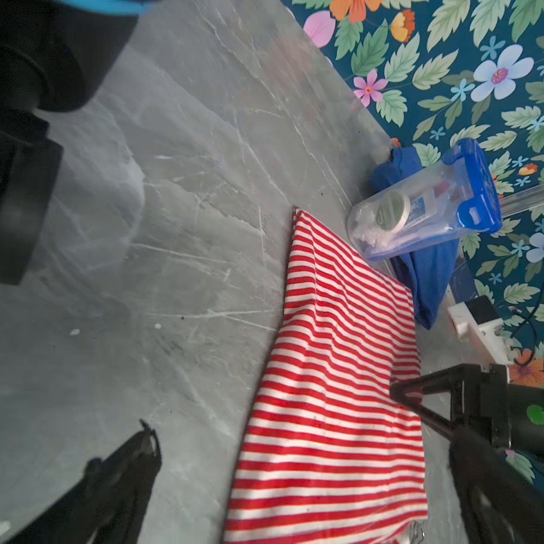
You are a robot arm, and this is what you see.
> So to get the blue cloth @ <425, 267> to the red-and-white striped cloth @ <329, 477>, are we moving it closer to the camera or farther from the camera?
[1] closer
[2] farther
[1]
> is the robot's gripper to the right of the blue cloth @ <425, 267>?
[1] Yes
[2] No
[2]
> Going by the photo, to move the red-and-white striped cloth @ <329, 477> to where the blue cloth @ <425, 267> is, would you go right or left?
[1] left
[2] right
[2]
